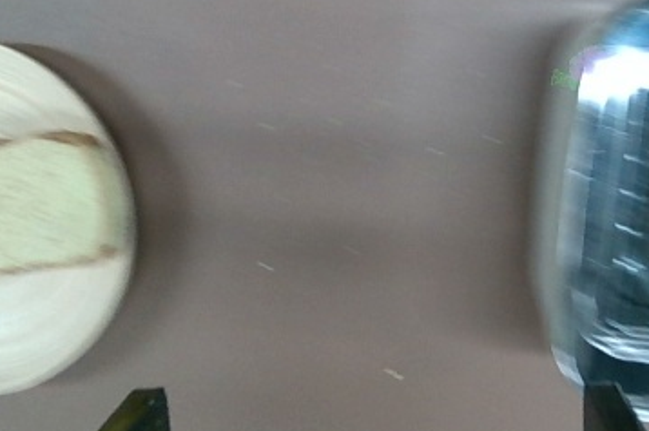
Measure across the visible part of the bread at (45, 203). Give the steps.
Physical size: about 10.8 cm
Opposite edges: (37, 137), (53, 266)
Apparent size = sqrt((53 - 37)^2 + (266 - 137)^2) = 130 px
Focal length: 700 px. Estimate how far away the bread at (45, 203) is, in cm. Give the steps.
Depth = focal length * physical size / apparent size = 700 * 10.8 / 130 = 58.2 cm
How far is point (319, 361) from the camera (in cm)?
60.1
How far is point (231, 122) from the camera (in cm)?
58.5
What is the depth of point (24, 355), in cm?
60.0
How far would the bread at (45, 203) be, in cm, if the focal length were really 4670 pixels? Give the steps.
Depth = focal length * physical size / apparent size = 4670 * 10.8 / 130 = 388.0 cm
